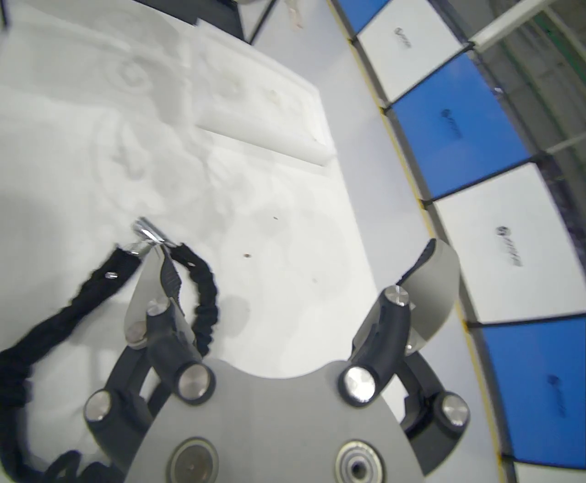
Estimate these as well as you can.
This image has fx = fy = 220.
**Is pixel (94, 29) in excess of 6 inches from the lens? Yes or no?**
yes

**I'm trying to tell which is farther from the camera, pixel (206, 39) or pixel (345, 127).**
pixel (345, 127)

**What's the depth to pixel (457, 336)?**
about 79.9 inches

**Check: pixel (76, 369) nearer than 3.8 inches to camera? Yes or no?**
no

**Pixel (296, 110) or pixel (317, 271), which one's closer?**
pixel (317, 271)

